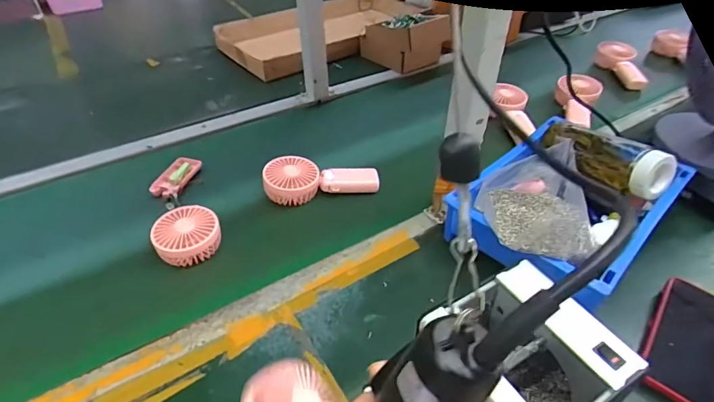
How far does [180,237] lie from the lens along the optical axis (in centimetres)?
58.8

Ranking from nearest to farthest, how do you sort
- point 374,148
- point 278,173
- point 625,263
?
point 625,263, point 278,173, point 374,148

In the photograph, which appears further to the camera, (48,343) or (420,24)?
(420,24)

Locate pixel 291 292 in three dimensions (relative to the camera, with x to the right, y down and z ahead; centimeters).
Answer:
(-8.5, 11.8, 55.8)

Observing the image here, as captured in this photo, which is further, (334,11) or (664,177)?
(334,11)

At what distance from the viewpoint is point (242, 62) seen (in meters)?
1.000

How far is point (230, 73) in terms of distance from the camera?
1.039 m

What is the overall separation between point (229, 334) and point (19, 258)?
1.214ft

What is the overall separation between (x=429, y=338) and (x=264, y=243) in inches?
20.45

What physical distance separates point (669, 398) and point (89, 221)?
2.555ft

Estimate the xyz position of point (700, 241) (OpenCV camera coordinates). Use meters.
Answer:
(0.503, 0.059, 0.633)

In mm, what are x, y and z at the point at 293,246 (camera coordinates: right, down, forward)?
(-99, 71, 680)

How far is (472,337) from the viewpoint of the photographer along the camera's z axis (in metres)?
0.186

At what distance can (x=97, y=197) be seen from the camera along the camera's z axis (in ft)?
2.291

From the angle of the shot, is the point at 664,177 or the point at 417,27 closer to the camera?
the point at 664,177

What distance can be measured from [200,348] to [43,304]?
0.270 meters

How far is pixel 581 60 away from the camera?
1.073m

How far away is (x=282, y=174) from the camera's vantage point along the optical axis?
26.87 inches

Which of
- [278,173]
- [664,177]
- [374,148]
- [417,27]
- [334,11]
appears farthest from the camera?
[334,11]

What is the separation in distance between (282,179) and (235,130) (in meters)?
0.248

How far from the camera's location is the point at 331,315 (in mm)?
530

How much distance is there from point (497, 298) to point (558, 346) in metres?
0.069

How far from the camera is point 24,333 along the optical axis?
58.4 cm
